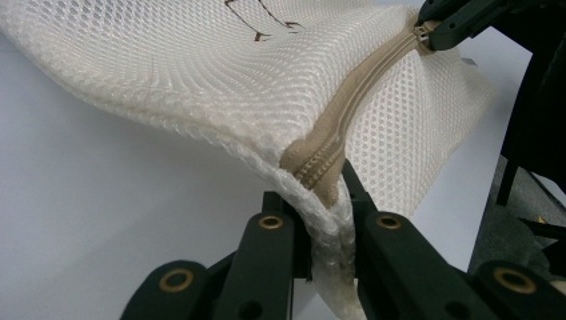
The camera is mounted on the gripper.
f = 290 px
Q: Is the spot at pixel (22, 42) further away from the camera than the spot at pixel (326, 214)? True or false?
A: true
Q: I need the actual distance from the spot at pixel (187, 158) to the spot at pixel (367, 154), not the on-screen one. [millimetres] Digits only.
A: 82
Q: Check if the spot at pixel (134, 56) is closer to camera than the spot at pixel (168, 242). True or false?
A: false
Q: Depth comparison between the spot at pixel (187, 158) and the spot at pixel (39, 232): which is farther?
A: spot at pixel (187, 158)
